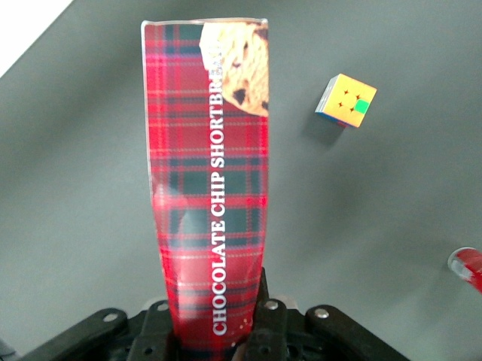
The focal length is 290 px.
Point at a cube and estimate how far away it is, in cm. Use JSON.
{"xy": [347, 98], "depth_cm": 39.4}
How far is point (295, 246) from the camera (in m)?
0.499
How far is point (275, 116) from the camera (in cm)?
45.6
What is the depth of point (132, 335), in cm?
10.5
